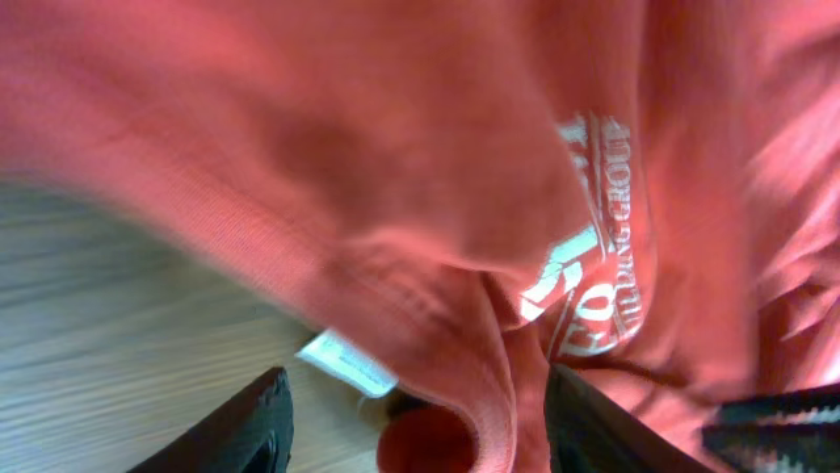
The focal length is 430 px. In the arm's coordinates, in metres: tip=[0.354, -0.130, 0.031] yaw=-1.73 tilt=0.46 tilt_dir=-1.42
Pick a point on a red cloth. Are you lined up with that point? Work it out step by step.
Red cloth: at (450, 166)
Where the gripper would land: (366, 315)
Error right in the image ≈ 0.030 m
Error up in the image ≈ 0.041 m
Image right, in the arm's axes = (cos(yaw), sin(yaw)) = (cos(-1.73), sin(-1.73)) = (-0.159, -0.987)
Image up, in the arm's axes = (-sin(yaw), cos(yaw)) = (0.987, -0.159)
Move = error right * image right + error up * image up = 0.030 * (-0.159, -0.987) + 0.041 * (0.987, -0.159) = (0.036, -0.036) m
Target = tip + move = (0.354, -0.130) + (0.036, -0.036) = (0.390, -0.166) m
Distance to move = sqrt(0.036^2 + (-0.036)^2) = 0.051 m
Lined up (within 0.02 m)? 0.051 >= 0.02, so no
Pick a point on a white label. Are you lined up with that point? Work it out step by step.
White label: at (331, 354)
Where the gripper would land: (366, 315)
Error right in the image ≈ -0.010 m
Error up in the image ≈ -0.015 m
Image right, in the arm's axes = (cos(yaw), sin(yaw)) = (cos(-1.73), sin(-1.73)) = (-0.159, -0.987)
Image up, in the arm's axes = (-sin(yaw), cos(yaw)) = (0.987, -0.159)
Move = error right * image right + error up * image up = -0.010 * (-0.159, -0.987) + (-0.015) * (0.987, -0.159) = (-0.013, 0.012) m
Target = tip + move = (0.354, -0.130) + (-0.013, 0.012) = (0.341, -0.118) m
Distance to move = sqrt((-0.013)^2 + 0.012^2) = 0.018 m
Lined up (within 0.02 m)? 0.018 < 0.02, so yes
